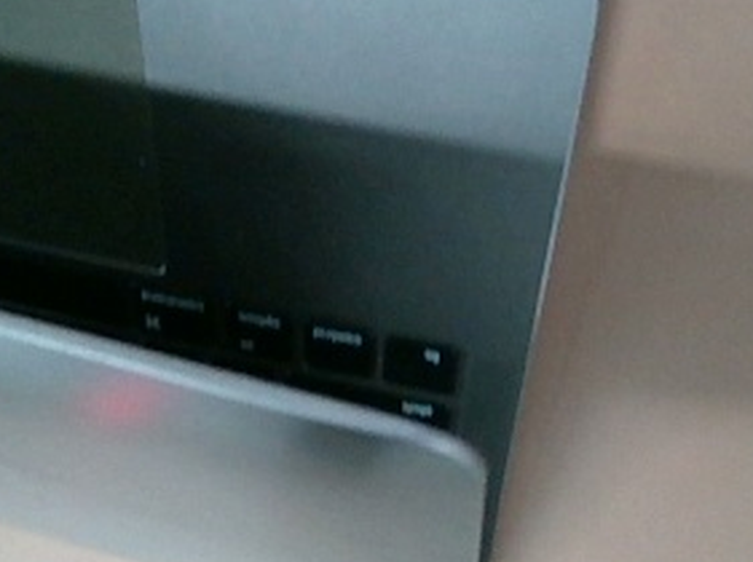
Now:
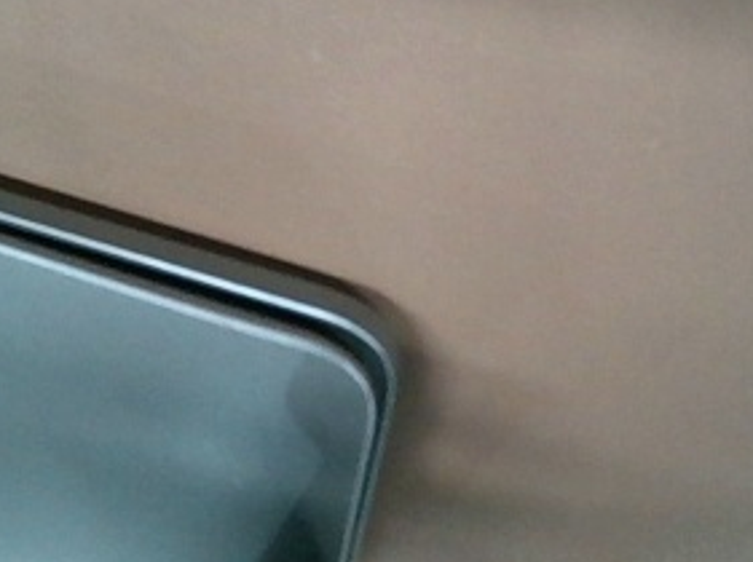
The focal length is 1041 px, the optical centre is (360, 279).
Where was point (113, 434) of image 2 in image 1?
[355, 98]
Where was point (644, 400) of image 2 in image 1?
out of view
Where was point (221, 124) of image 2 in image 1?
out of view
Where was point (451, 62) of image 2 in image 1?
out of view
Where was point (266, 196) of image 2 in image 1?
out of view
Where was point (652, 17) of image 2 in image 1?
out of view
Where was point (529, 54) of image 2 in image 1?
out of view
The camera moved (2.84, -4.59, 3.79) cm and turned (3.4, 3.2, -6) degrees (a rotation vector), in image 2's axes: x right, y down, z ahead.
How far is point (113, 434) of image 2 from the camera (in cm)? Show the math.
In image 1: (355, 98)
Lens distortion: small
Corrected for the turn = (355, 98) rotated by (-3.4, -3.2, 6) degrees = (313, 158)
Disparity in y = 158 − 434 = -276 px
Pixels from centre = 158 − 279 = -121 px
Depth = (focal length × move down − pixels from centre × move ahead) / disparity = (1041 × (-4.59) − (-121) × 3.79) / (-276) = (-4778.19 − (-458.59)) / (-276) = -4319.6 / (-276) = 15.7 cm
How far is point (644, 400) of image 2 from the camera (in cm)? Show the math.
In image 1: out of view, so can't triangulate
Depth ≈ 13.8 cm
